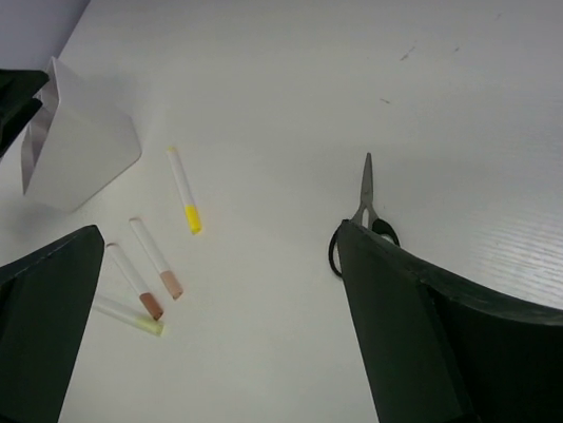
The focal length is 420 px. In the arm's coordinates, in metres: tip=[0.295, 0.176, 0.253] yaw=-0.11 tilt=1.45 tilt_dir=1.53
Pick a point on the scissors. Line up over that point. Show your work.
Scissors: at (377, 223)
Going straight down, the gripper lands at: (379, 339)
Gap right in the picture ≈ 0.018 m
Gap up in the picture ≈ 0.090 m
Picture right, in the arm's axes = (cos(yaw), sin(yaw)) = (cos(-0.11), sin(-0.11)) = (0.994, -0.110)
Picture up, in the arm's axes = (-sin(yaw), cos(yaw)) = (0.110, 0.994)
Move = gap right × picture right + gap up × picture up = 0.018 × (0.994, -0.110) + 0.090 × (0.110, 0.994) = (0.028, 0.087) m
Goal = tip + move = (0.295, 0.176) + (0.028, 0.087) = (0.323, 0.263) m
Distance to move = √(0.028² + 0.087²) = 0.091 m
Lined up already (within 0.02 m)? 0.091 ≥ 0.02, so no
